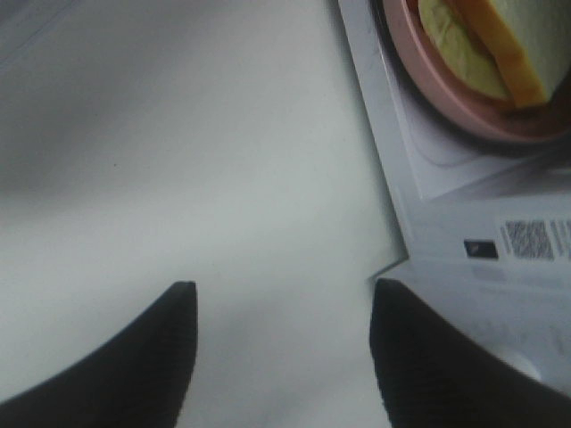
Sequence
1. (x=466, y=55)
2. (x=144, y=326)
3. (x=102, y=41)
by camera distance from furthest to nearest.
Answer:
(x=466, y=55) > (x=102, y=41) > (x=144, y=326)

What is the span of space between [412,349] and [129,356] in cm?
5.6

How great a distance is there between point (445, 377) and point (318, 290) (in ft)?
0.794

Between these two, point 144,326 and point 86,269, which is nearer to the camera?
point 144,326

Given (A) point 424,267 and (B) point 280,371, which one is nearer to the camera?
(A) point 424,267

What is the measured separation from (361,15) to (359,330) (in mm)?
220

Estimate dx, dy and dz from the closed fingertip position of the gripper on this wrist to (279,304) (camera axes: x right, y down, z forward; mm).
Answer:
(-4, 41, 181)

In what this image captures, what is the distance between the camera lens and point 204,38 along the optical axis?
293 mm

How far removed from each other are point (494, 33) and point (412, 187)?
10.5 centimetres

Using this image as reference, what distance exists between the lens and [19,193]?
239 millimetres

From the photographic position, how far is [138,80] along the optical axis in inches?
10.71

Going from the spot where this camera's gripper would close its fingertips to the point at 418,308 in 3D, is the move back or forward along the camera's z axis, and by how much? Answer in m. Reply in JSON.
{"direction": "back", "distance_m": 0.021}

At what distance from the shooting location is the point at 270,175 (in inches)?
12.04

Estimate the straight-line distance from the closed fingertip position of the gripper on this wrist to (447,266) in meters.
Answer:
0.163

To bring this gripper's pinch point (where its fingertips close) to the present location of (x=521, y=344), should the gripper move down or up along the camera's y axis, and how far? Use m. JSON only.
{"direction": "down", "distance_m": 0.042}

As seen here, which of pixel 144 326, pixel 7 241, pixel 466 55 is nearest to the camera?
pixel 144 326

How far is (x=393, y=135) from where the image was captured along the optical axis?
0.301m

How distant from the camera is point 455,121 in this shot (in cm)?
29.0

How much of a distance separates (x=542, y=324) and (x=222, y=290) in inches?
6.94

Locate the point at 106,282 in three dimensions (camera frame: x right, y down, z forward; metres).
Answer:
(-0.101, 0.048, 0.254)

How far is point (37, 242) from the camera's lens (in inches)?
9.51

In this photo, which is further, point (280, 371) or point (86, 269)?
point (280, 371)

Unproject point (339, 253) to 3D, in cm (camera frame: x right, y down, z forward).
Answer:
(3.9, 4.1, 32.6)

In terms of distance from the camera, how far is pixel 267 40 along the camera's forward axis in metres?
0.313

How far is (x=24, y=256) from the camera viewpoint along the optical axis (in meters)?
0.238

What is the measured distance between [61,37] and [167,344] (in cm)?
22.8

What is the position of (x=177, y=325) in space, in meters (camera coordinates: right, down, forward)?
(-0.023, 0.028, 0.097)
